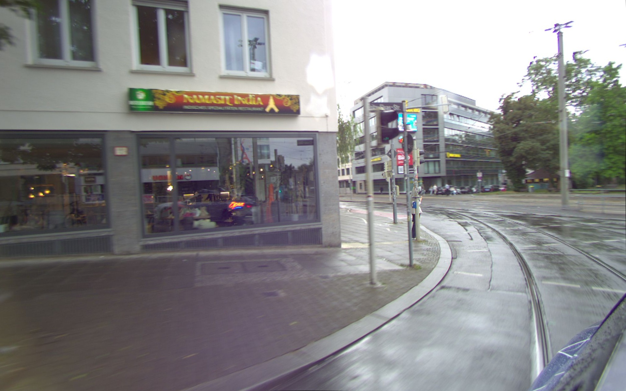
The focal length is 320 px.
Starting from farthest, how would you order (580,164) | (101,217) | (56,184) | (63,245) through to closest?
(580,164), (56,184), (101,217), (63,245)

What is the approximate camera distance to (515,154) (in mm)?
45745

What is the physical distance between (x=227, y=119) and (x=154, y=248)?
136 inches

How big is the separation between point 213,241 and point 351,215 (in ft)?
45.4

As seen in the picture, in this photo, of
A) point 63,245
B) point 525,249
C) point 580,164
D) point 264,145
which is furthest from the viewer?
point 580,164

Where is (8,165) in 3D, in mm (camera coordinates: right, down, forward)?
(-10721, -912, 11573)

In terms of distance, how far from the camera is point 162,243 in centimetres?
765

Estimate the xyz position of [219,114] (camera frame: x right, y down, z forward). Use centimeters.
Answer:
(-223, -185, 804)

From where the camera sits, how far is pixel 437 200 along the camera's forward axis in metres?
34.8

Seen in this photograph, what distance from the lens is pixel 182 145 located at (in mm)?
9128

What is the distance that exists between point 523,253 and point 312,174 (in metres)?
5.74

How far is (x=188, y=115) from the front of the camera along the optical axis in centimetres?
782

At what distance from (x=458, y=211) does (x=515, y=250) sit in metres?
14.2

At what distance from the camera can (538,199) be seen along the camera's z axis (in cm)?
3022

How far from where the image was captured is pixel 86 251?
23.6 feet

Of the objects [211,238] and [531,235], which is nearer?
[211,238]

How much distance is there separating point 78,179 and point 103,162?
433 centimetres

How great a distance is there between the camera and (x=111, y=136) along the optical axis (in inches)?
287

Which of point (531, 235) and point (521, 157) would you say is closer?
point (531, 235)

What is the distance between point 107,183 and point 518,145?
52.1m

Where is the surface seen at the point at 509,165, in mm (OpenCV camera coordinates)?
(28817, -3689, 46407)

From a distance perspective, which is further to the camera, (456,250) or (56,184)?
(56,184)

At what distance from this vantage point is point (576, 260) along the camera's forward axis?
706cm
